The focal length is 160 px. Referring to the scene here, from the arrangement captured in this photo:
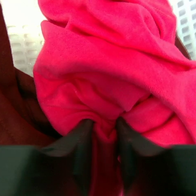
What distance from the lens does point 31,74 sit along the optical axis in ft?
0.573

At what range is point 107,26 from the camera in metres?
0.106

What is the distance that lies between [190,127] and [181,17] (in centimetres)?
14.2

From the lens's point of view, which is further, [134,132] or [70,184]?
[134,132]

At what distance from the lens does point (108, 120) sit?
4.97 inches

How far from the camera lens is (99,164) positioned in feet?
0.396

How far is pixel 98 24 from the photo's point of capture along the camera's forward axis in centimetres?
10.8

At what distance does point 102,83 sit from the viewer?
116 millimetres

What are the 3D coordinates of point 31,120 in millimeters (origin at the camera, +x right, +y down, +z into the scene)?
(-56, 19, 139)

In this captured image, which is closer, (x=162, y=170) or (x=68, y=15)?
(x=162, y=170)

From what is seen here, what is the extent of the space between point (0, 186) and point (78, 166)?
0.047 metres

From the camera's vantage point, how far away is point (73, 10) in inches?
4.44

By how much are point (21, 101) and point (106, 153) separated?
81 mm

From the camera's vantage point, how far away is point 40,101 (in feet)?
0.419

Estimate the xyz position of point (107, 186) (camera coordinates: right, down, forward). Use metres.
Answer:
(0.007, 0.067, 0.122)

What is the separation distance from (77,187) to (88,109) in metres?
0.062

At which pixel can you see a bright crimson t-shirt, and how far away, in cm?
(118, 61), 10.6 cm
